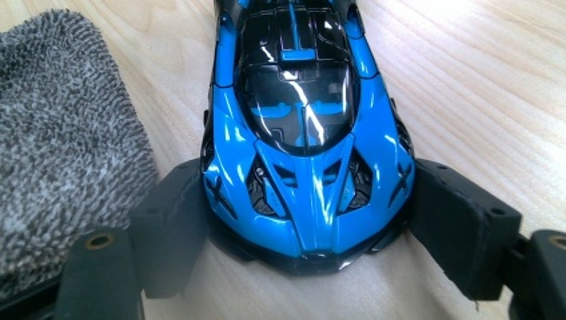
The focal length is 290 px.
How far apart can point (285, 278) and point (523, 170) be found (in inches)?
4.06

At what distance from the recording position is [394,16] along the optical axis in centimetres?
16.3

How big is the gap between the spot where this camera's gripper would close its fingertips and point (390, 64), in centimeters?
7.9

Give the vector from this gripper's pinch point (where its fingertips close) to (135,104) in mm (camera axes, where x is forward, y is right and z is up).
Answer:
(20, -76, 34)

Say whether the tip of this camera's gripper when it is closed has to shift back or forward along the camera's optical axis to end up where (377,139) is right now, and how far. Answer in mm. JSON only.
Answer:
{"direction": "back", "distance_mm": 30}

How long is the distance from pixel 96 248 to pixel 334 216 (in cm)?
5.4

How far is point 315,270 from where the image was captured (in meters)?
0.08

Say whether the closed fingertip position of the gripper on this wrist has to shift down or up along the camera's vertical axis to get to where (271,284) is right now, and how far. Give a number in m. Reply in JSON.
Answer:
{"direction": "down", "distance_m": 0.032}

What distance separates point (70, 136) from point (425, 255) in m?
0.13

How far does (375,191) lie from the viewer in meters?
0.08

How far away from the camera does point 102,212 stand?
0.08 metres

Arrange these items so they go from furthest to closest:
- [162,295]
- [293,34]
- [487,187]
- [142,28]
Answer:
[142,28] > [487,187] > [293,34] > [162,295]

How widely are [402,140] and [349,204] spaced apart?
0.99 inches

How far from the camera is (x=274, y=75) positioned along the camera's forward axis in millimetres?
86

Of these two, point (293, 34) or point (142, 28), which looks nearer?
point (293, 34)

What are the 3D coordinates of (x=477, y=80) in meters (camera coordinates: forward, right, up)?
(0.138, 0.094, 0.039)

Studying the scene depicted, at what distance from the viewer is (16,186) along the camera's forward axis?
8.5cm

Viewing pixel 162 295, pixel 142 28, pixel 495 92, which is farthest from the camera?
pixel 142 28

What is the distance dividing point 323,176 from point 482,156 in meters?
0.08

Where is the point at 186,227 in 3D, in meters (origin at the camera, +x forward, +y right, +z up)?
(0.072, -0.024, -0.017)

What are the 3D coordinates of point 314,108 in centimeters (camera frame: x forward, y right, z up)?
(8.3, 0.9, 1.5)

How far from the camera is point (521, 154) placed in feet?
0.39

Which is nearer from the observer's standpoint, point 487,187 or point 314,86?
point 314,86

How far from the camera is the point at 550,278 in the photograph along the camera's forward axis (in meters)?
0.05

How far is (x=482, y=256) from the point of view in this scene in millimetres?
63

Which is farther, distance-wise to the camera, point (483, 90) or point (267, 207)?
point (483, 90)
